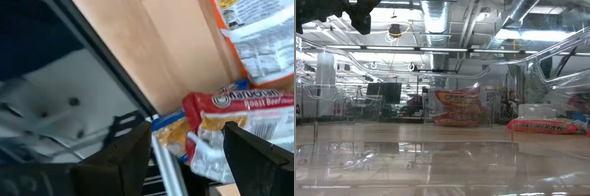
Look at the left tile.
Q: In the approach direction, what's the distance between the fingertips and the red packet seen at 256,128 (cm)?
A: 4.4
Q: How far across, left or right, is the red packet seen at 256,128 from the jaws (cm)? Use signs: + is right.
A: 6.8
